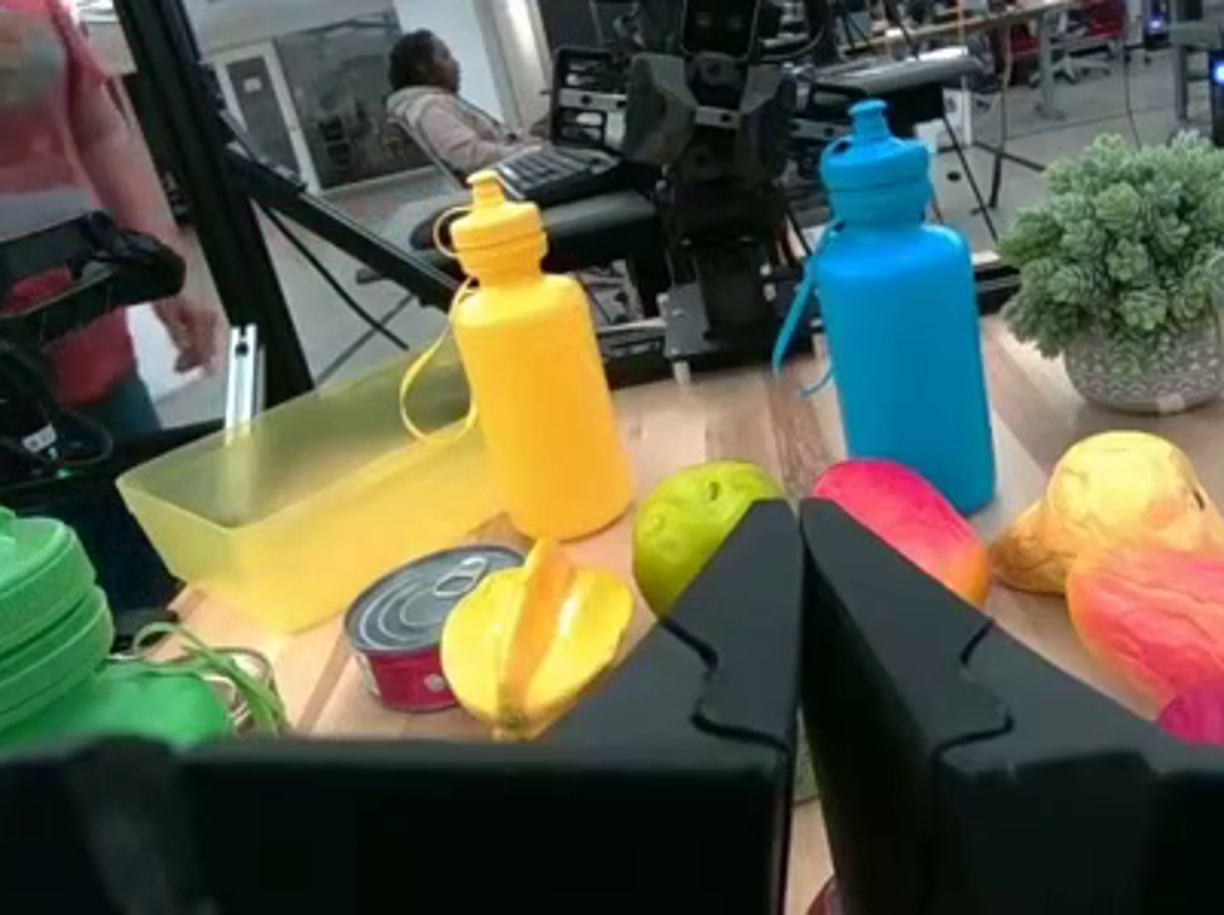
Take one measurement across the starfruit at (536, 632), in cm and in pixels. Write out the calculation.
Actual size ≈ 7.6 cm
Edges: (463, 706), (599, 570)
Apparent size = sqrt((599 - 463)^2 + (706 - 570)^2) = 192 px
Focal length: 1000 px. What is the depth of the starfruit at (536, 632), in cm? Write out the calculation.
Distance = focal length * actual size / apparent size = 1000 * 7.6 / 192 = 39.6 cm
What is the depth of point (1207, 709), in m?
0.261
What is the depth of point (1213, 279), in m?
0.476
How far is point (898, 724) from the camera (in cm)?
6.6
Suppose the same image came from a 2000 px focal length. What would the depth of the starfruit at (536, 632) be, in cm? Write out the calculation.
Distance = focal length * actual size / apparent size = 2000 * 7.6 / 192 = 79.2 cm
